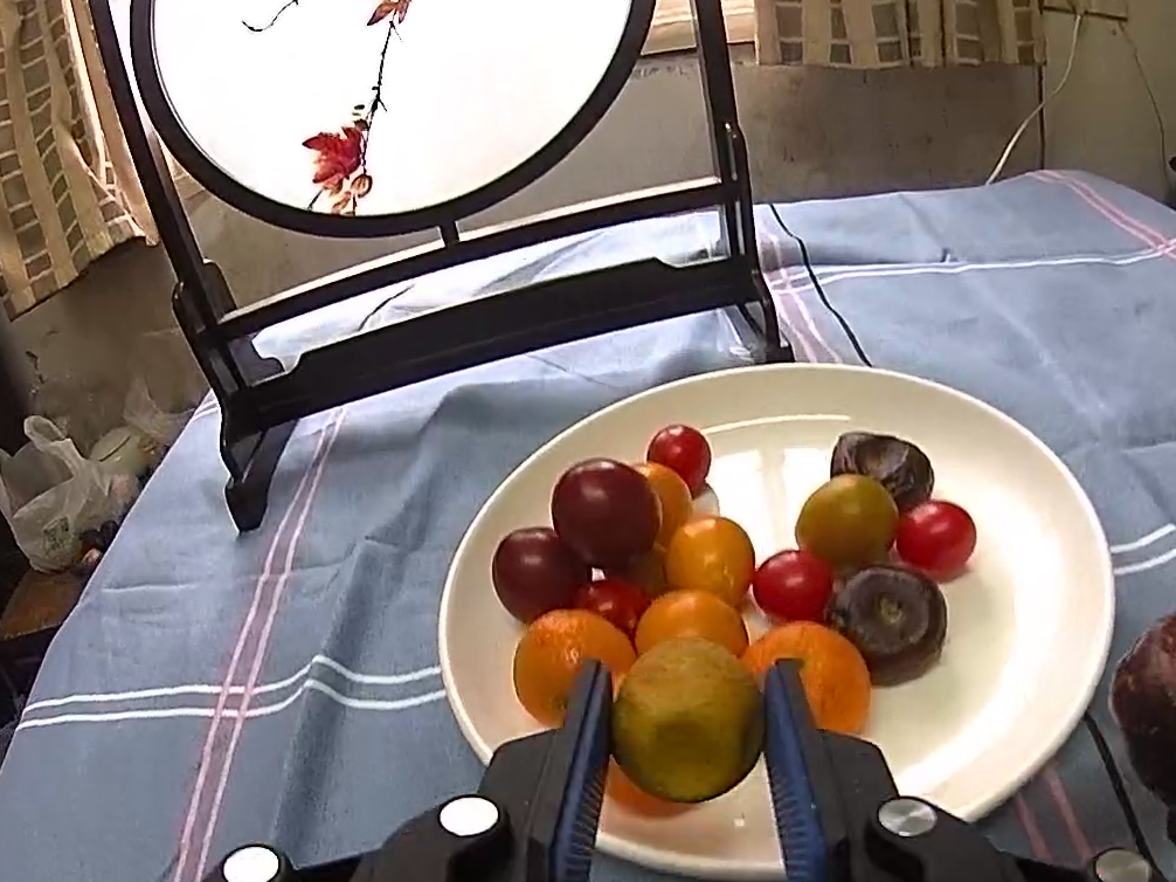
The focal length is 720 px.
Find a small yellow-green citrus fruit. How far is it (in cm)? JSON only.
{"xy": [685, 716], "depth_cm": 10.9}
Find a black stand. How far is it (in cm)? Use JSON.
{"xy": [398, 16], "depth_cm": 30.0}
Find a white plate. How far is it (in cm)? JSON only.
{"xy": [1031, 555], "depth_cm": 26.2}
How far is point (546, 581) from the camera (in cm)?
26.6
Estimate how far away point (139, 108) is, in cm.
27.8
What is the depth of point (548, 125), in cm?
36.2
